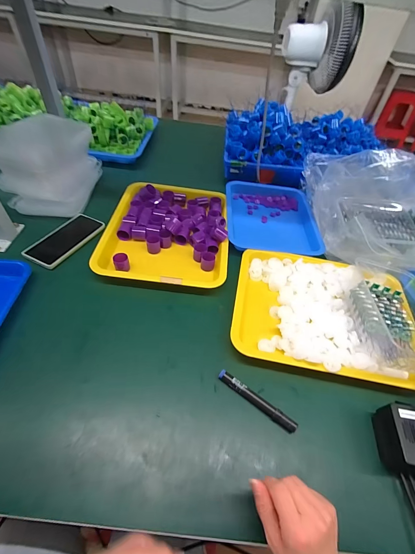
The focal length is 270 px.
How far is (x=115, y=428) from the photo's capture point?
0.352 m

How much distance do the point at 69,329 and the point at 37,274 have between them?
0.439 feet

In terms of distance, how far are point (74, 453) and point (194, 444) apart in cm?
15.6

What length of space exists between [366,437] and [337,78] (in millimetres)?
1247

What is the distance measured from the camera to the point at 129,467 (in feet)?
1.050

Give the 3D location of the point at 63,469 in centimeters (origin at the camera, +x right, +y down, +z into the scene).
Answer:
(-18.2, 24.4, 31.8)

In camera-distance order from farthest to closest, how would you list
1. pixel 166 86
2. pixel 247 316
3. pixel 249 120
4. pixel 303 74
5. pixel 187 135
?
pixel 166 86 > pixel 303 74 > pixel 187 135 > pixel 249 120 > pixel 247 316

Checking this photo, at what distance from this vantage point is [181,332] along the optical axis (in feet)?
1.495

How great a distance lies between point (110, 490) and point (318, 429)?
28.9 cm

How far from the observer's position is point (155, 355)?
42.7cm

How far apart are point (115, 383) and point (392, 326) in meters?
0.467

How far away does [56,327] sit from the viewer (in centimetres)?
44.7

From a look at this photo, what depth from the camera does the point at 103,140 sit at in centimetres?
81.6

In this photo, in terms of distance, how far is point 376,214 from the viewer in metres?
0.655

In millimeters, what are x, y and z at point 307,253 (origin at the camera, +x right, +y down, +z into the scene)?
(229, -50, 615)

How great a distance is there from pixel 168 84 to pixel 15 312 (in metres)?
2.637

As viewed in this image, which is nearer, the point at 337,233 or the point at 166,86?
the point at 337,233

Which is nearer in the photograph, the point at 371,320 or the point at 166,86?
the point at 371,320

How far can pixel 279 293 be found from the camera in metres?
0.521

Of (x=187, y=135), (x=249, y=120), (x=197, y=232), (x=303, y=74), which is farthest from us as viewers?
(x=303, y=74)

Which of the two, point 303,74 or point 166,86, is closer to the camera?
point 303,74

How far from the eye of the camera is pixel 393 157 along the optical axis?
64.9cm

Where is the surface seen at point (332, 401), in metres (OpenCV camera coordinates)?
(0.191, 0.192, 0.389)
